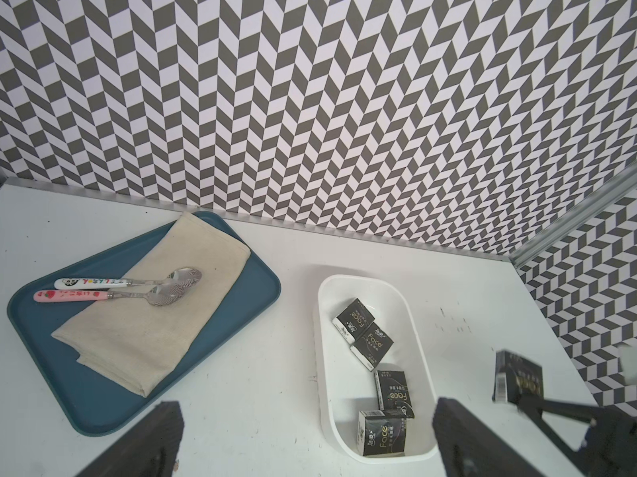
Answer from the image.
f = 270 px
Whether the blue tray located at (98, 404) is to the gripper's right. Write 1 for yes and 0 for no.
0

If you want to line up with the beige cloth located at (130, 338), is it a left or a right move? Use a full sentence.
To grasp the beige cloth located at (130, 338), the jaws have to slide left.

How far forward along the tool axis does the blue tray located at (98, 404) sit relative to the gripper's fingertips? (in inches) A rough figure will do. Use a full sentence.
Along the tool axis, the blue tray located at (98, 404) sits beyond the tool tip by 6 in.

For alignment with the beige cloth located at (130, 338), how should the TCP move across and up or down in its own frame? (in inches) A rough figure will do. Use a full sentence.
The in-plane displacement from the gripper axis to the beige cloth located at (130, 338) amounts to 8 in left and 7 in down.

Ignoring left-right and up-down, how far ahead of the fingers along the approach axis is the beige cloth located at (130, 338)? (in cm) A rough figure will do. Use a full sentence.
The gripper's remaining advance to be level with the beige cloth located at (130, 338) is 21 cm.

